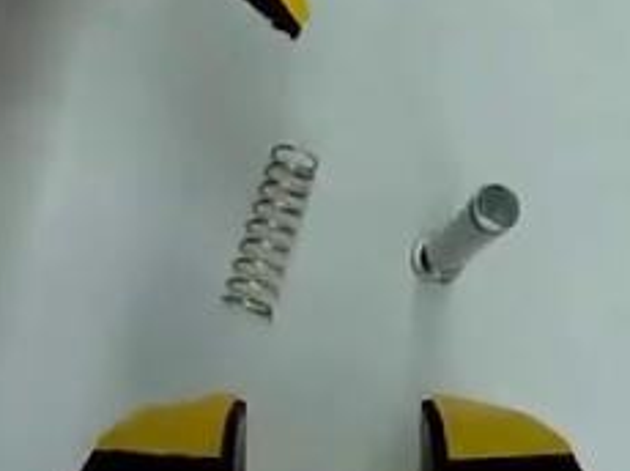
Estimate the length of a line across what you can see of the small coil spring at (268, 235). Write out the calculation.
True span ≈ 5.5 cm
Edge pixels: (245, 310), (297, 145)
Span in pixels = √((297 - 245)² + (310 - 145)²) = 173 px
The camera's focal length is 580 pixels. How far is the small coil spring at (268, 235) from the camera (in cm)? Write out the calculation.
Depth = focal length · true span / span in pixels = 580 · 5.5 / 173 = 18.4 cm
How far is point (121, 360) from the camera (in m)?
0.16
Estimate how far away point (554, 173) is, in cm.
19.3
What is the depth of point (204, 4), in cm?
21.5
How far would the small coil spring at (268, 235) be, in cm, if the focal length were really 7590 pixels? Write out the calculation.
Depth = focal length · true span / span in pixels = 7590 · 5.5 / 173 = 241.3 cm
